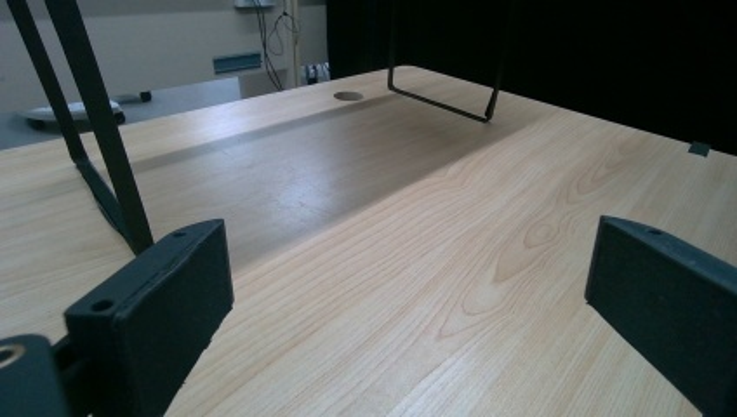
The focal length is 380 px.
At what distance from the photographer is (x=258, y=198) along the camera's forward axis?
1.298ft

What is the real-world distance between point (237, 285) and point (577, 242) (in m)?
0.314

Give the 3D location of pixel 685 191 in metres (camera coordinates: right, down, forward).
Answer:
(0.392, -0.022, 0.463)

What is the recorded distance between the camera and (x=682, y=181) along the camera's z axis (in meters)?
0.486

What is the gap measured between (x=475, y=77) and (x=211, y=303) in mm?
1329

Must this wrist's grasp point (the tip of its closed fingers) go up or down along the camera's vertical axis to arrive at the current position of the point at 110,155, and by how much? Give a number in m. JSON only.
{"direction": "up", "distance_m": 0.041}

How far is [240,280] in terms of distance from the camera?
0.294 meters

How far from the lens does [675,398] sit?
0.234 metres

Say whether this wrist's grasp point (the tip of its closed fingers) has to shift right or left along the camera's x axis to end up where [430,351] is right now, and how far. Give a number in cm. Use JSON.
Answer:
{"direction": "right", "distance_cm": 3.1}

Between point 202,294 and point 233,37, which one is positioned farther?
point 233,37

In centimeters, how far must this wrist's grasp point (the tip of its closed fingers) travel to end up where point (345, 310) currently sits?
17.9

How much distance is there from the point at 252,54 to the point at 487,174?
1.506 meters

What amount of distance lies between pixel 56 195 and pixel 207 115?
0.253 metres

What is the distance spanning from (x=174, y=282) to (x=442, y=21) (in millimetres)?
1451

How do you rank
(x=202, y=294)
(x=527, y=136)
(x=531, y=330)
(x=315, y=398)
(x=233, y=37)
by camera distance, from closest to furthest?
(x=202, y=294) < (x=315, y=398) < (x=531, y=330) < (x=527, y=136) < (x=233, y=37)

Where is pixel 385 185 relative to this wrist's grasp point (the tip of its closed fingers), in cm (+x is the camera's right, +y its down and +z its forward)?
(1.0, -3.6, 32.5)

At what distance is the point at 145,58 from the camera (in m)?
1.417

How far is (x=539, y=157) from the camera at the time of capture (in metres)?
0.523

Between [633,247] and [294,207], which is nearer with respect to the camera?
[633,247]

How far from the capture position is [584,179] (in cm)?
47.7

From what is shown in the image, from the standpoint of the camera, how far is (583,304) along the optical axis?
294 millimetres

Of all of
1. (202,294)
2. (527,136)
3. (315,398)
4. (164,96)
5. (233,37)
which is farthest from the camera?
(164,96)

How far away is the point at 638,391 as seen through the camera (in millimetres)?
236

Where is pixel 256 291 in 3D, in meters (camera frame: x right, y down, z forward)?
(-0.085, 0.062, 0.287)

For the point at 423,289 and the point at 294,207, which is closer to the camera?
the point at 423,289

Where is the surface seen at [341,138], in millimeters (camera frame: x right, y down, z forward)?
(-38, -102, 538)

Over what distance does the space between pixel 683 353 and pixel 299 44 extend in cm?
189.7
